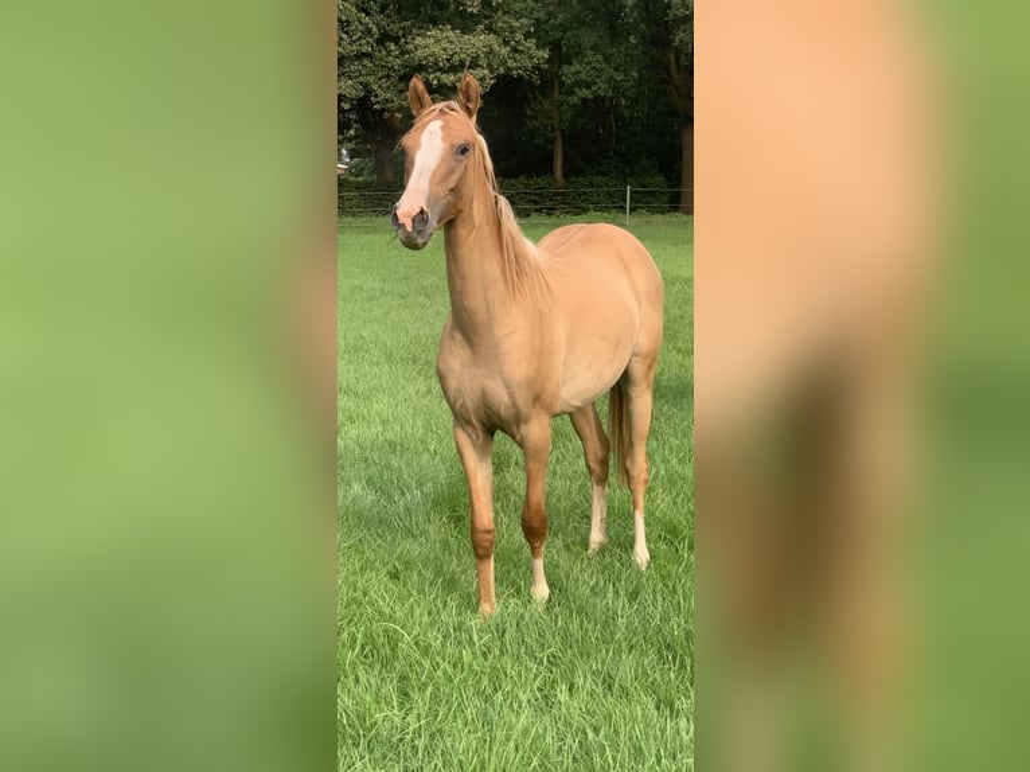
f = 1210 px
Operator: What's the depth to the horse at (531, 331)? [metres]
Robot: The camera is 4.890 metres from the horse at (531, 331).
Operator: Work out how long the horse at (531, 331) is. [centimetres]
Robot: It's about 202.0 centimetres long.
